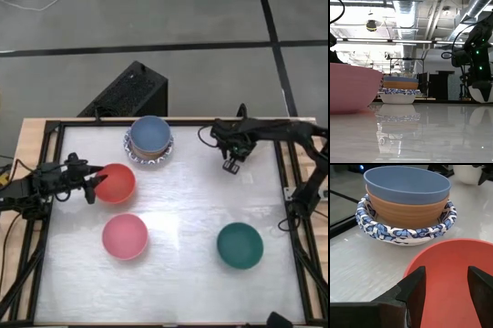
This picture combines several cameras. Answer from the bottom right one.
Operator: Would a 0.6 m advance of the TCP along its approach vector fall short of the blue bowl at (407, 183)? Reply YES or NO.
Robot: NO
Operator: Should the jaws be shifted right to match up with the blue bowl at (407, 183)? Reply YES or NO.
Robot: NO
